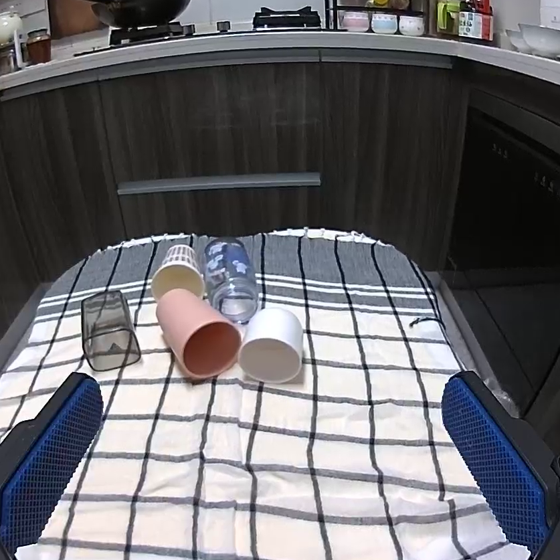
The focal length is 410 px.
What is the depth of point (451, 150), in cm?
104.1
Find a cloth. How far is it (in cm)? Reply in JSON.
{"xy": [230, 521], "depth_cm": 29.2}
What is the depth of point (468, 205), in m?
1.01
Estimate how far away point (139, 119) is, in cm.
101.6
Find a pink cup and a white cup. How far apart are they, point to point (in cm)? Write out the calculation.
Pink cup: at (204, 340), depth ≈ 45.3 cm
White cup: at (271, 354), depth ≈ 41.5 cm
Gap across the image ≈ 7.5 cm
Depth gap = 45.3 − 41.5 = 3.8 cm
Total distance = √(gap across the image² + depth gap²) = √(7.5² + 3.8²) = 8.4 cm
